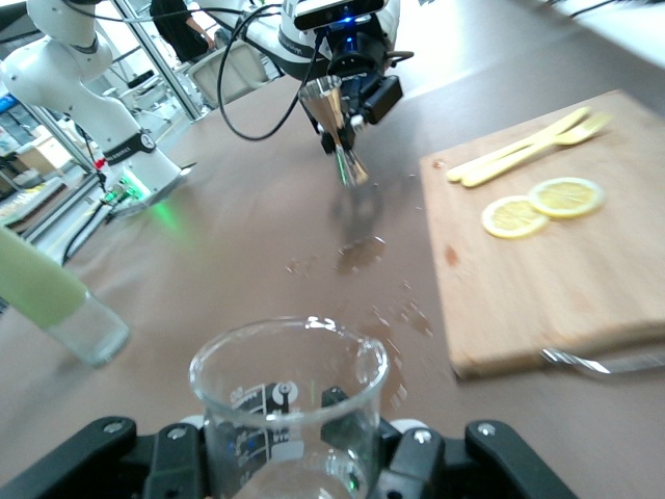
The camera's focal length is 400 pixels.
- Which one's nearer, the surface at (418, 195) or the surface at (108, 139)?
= surface at (418, 195)
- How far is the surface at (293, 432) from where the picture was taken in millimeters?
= 112
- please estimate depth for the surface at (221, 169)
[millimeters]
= 967
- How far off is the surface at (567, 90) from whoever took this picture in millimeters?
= 545
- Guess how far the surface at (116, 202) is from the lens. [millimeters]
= 1020
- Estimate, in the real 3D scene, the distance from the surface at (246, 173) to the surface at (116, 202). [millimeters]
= 399
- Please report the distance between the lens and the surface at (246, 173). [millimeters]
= 867
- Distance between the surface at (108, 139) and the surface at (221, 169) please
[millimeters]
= 270
